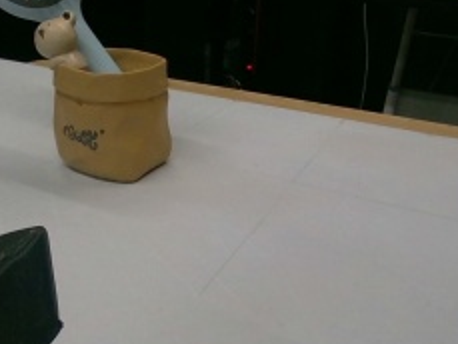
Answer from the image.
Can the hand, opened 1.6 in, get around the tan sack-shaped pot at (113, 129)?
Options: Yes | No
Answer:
No
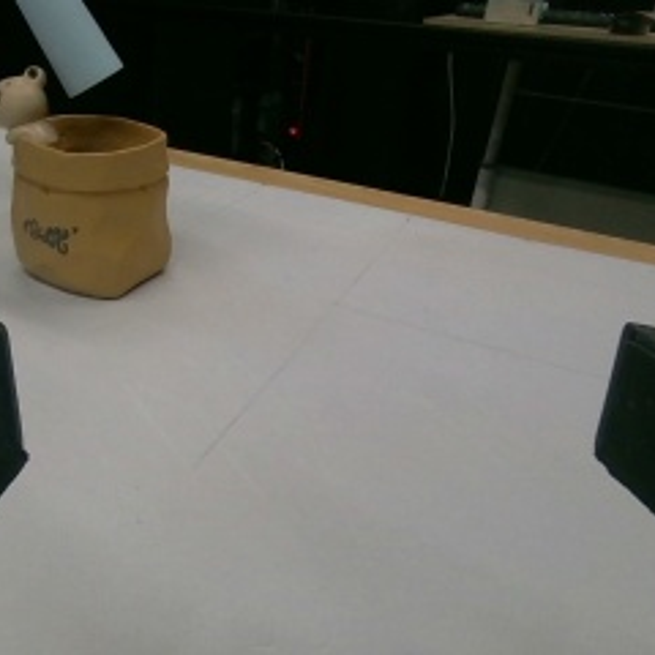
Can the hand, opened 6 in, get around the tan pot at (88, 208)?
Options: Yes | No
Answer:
Yes
